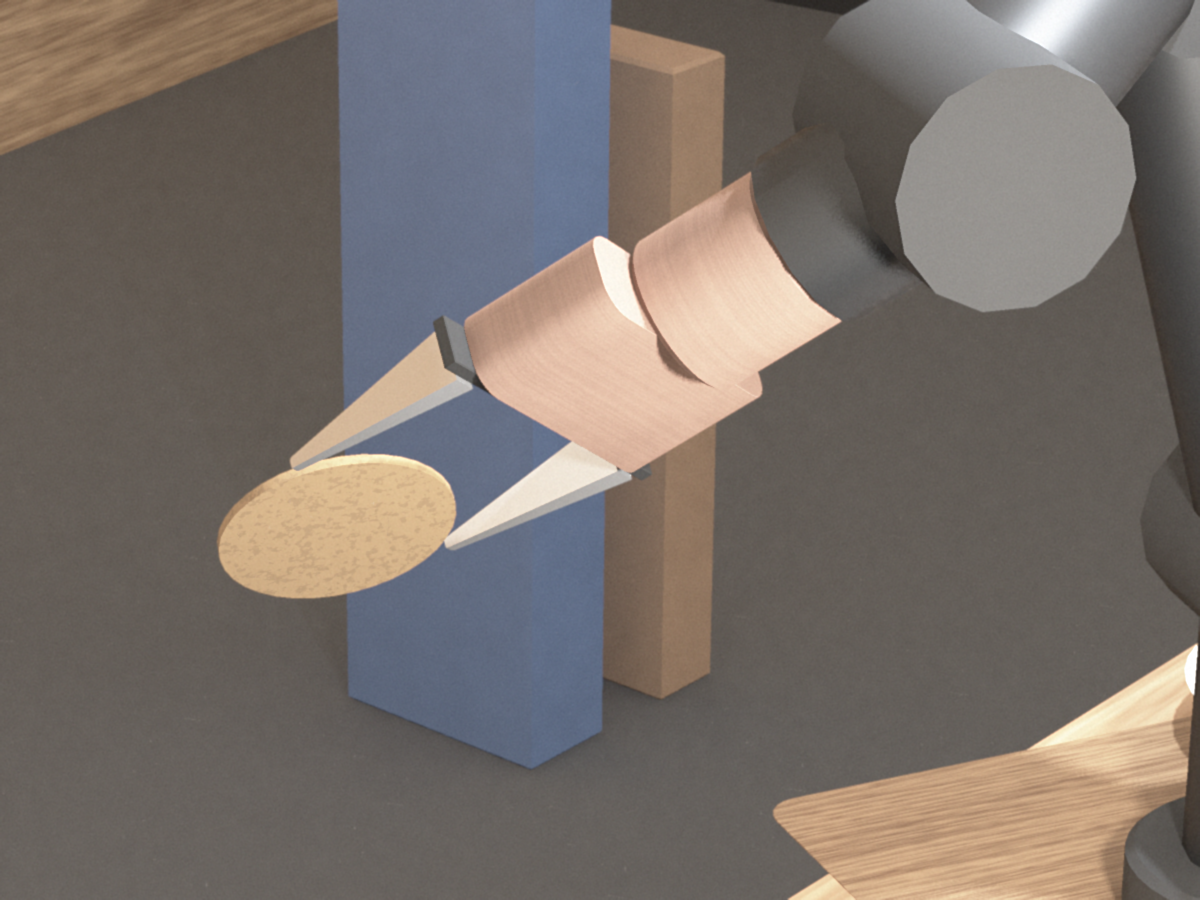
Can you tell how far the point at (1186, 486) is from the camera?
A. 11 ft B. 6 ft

B.

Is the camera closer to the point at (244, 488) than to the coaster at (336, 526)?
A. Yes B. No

B.

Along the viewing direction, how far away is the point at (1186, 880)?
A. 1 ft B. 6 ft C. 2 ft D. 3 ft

B.

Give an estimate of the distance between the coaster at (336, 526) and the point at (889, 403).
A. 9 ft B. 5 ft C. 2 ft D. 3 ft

A.

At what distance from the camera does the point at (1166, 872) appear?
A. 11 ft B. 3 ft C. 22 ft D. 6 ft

D.

